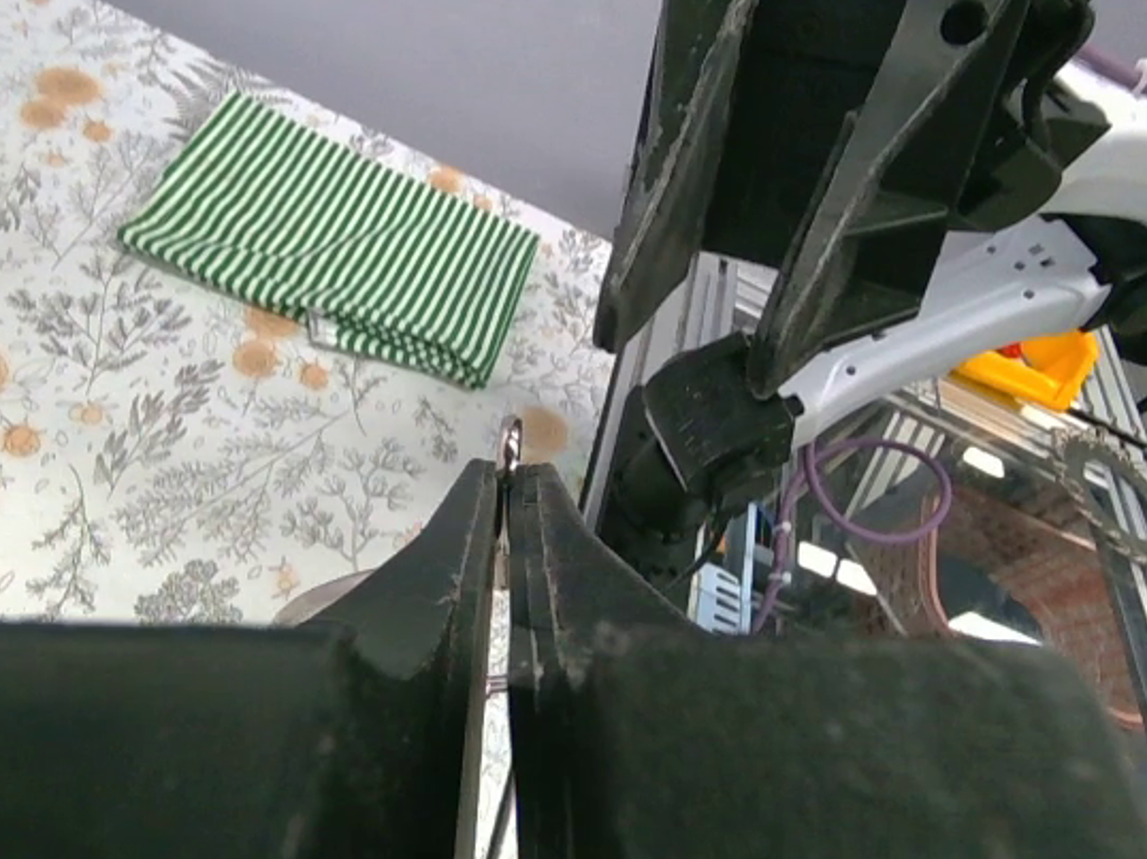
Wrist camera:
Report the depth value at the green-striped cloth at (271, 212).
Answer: 60.8 cm
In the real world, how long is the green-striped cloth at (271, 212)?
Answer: 26.9 cm
